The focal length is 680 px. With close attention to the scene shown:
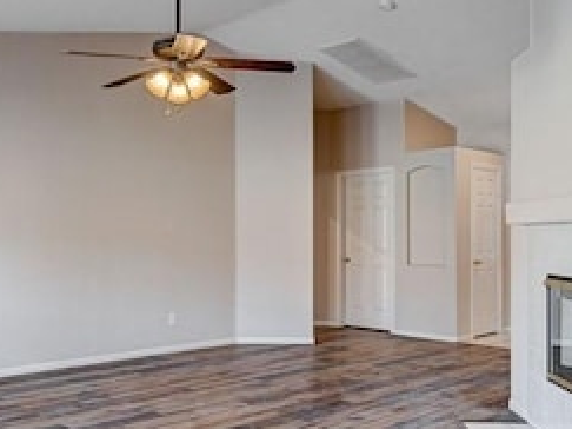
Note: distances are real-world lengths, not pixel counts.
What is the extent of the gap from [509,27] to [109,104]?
3.78 m

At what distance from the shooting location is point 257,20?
6718mm

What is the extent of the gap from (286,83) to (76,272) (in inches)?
122

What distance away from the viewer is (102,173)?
6.69 m

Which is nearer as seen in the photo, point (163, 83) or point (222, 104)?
point (163, 83)

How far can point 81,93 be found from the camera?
6.53 meters

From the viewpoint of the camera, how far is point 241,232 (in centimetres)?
767

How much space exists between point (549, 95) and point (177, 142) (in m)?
4.11

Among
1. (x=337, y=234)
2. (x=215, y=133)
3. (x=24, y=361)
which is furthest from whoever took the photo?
(x=337, y=234)

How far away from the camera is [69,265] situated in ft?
21.2

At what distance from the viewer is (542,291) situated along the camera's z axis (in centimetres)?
439

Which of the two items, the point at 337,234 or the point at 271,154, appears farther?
the point at 337,234

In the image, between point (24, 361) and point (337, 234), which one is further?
point (337, 234)

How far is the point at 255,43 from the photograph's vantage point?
24.3 ft

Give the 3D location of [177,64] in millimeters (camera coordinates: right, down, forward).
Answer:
(-656, -900, 4138)

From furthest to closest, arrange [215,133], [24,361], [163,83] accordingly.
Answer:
1. [215,133]
2. [24,361]
3. [163,83]

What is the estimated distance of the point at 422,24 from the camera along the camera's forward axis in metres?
6.26

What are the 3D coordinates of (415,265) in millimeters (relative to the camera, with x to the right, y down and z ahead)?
(1589, 629, 8375)

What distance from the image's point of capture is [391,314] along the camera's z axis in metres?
8.60

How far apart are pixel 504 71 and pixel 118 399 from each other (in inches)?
186

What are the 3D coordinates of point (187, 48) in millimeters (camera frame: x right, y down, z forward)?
(-581, -970, 4017)

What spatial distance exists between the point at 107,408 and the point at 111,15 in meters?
3.28

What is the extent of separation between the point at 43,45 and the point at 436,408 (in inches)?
185
